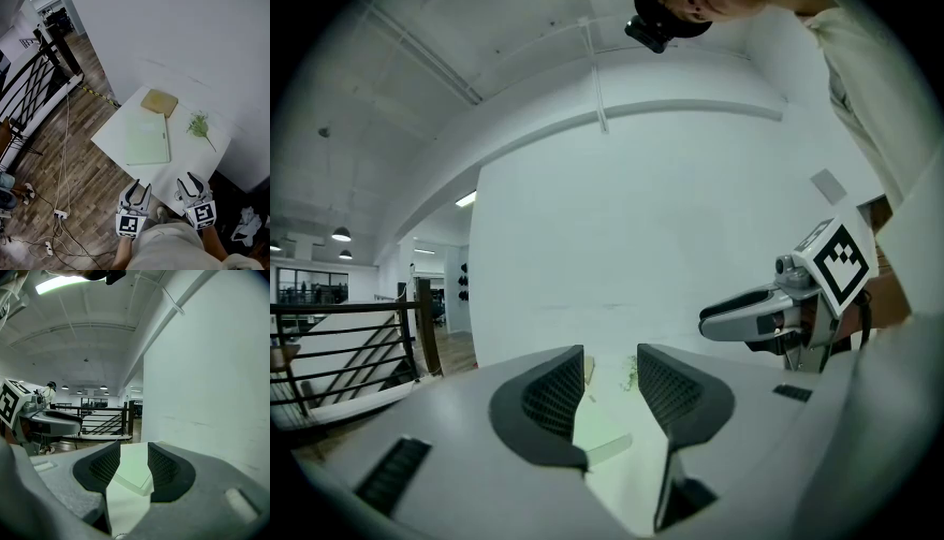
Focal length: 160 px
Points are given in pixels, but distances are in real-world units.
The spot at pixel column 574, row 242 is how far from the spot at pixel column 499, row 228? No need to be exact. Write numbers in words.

twenty-four inches

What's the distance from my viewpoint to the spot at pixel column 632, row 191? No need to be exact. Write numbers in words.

thirty inches

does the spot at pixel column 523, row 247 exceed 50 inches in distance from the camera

no

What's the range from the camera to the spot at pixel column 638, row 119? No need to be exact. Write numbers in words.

thirty-two inches

